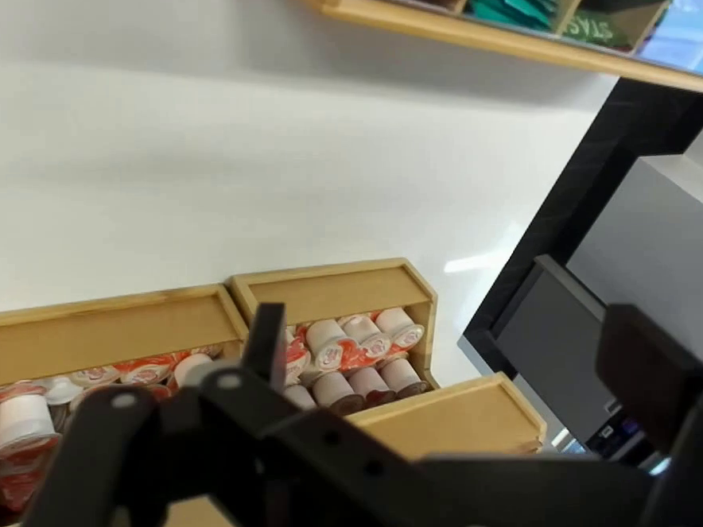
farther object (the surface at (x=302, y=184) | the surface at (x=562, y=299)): surface at (x=562, y=299)
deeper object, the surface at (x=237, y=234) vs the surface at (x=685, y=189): surface at (x=685, y=189)
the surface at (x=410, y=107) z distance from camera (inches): 15.2
